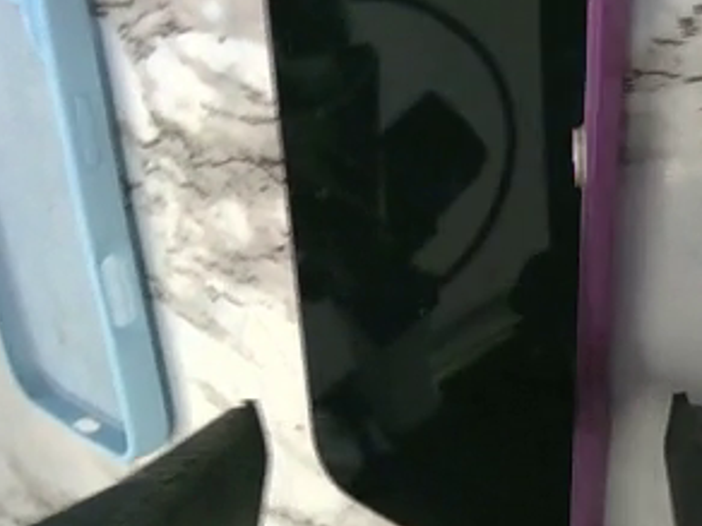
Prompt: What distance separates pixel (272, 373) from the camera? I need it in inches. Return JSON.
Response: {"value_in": 8.8}

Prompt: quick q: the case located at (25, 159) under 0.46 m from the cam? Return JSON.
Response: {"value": true}

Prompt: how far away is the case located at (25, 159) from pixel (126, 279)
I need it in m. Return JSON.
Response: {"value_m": 0.050}

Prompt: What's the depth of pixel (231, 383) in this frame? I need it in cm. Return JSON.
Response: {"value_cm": 23.9}

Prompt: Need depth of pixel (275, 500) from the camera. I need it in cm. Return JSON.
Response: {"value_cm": 24.3}

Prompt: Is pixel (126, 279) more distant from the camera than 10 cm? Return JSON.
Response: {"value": true}

